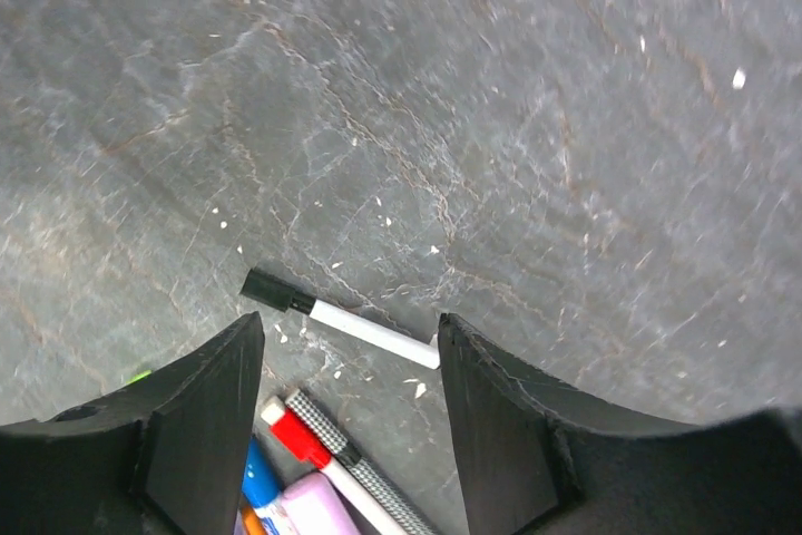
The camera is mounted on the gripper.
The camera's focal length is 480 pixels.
Input: Is the gripper pointing at the black cap at (273, 292) tightly enough, meaning within 2.7 centimetres? True or false?
Output: False
Input: Robot self-check: advance 8 centimetres in gripper direction; still short of the black cap at (273, 292)? True or false?
Output: False
Input: Relative to the gripper, is the lilac pen cap at (316, 512) on the left? True or false?
Output: True
